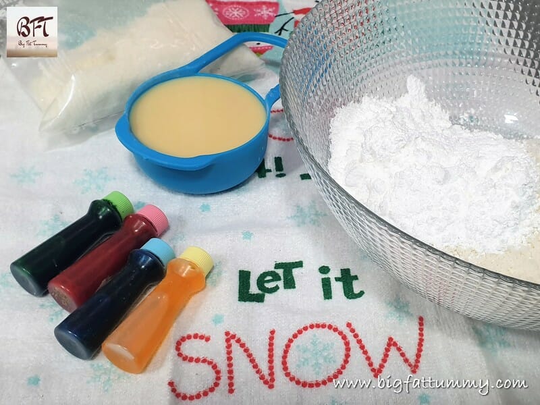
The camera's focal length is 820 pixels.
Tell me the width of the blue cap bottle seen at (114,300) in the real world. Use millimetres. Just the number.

16

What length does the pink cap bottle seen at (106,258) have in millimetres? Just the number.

63

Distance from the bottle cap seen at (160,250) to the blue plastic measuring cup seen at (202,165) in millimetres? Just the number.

47

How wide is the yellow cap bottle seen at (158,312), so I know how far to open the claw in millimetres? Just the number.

16

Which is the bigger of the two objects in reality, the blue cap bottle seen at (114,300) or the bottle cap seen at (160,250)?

blue cap bottle

